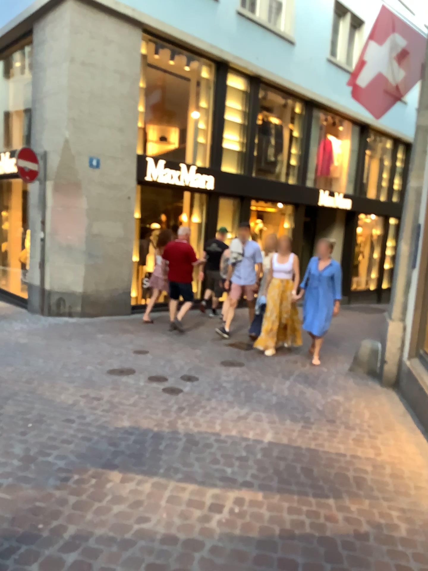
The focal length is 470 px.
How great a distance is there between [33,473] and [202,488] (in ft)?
3.06

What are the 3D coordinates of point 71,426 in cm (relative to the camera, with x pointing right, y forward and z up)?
(-99, 324, -102)

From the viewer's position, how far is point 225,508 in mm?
2355

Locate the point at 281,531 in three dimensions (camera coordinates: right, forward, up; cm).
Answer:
(32, 219, -118)

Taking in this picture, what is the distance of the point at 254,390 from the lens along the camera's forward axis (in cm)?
447

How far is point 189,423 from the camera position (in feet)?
11.4

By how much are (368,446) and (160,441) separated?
145 centimetres

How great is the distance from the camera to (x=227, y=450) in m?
3.05

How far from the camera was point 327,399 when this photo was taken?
432cm

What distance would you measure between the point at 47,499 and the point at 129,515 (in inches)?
16.9

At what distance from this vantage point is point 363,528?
225cm

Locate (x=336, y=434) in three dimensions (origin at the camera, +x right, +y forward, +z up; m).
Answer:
(0.92, 3.46, -1.15)

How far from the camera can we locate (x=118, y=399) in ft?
12.7

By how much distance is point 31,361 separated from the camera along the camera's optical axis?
4801 millimetres

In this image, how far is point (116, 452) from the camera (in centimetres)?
290
